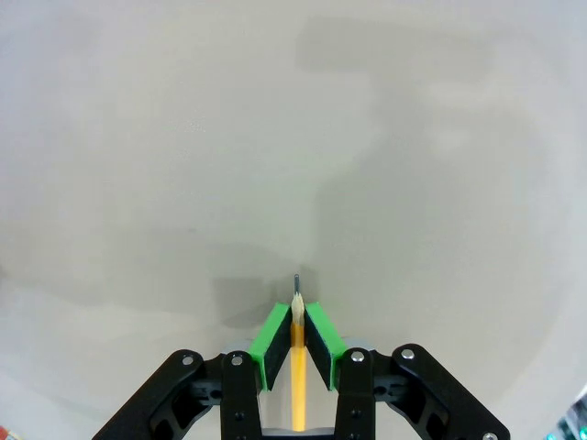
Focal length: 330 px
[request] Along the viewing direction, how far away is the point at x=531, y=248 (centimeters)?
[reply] Around 14.5cm
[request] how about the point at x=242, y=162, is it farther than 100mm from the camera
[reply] Yes
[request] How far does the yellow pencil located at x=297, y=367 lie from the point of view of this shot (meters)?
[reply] Around 0.170m
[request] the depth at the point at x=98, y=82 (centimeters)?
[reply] Around 12.3cm
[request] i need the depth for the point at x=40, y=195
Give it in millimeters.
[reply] Around 146mm
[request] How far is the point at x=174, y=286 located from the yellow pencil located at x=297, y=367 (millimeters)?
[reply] Around 78mm
